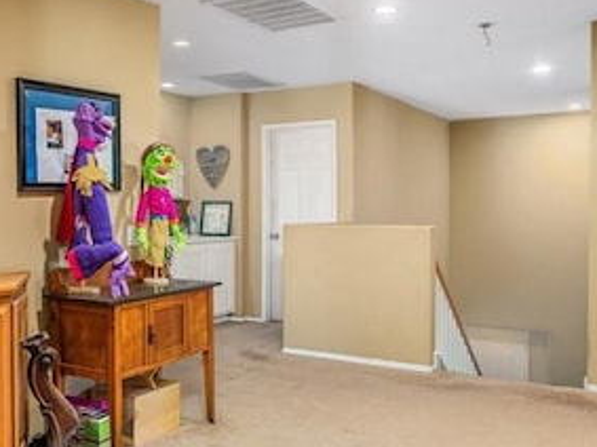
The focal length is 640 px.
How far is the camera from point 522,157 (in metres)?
9.42

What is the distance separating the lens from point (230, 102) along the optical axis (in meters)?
7.30

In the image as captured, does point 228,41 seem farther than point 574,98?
No

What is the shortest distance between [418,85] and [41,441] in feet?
17.6

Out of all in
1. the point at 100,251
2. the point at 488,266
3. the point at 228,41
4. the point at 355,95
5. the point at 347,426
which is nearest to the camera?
the point at 100,251

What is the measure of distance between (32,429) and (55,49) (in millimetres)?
2046

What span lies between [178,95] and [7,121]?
14.1 ft

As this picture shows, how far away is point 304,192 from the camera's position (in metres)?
7.13

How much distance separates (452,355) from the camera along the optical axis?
19.2 ft

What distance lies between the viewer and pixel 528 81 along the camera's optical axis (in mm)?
6896

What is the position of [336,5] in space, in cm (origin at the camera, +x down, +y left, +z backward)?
(-143, -23, -425)

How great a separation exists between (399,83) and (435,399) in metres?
3.68

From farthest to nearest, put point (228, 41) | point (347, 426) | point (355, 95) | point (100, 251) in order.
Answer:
point (355, 95) → point (228, 41) → point (347, 426) → point (100, 251)

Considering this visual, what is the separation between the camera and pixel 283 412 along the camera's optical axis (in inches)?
159

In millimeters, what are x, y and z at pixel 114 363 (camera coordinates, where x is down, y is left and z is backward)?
(677, 894, -3029)

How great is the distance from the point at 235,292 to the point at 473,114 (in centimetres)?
446

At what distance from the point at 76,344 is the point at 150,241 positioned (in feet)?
2.37

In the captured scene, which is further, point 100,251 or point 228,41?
point 228,41

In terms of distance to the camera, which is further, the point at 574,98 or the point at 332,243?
the point at 574,98

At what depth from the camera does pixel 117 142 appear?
379cm

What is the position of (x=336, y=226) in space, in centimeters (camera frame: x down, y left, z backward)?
(3, -30, -563)

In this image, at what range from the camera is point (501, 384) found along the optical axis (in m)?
4.89

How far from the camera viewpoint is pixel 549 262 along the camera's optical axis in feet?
30.3
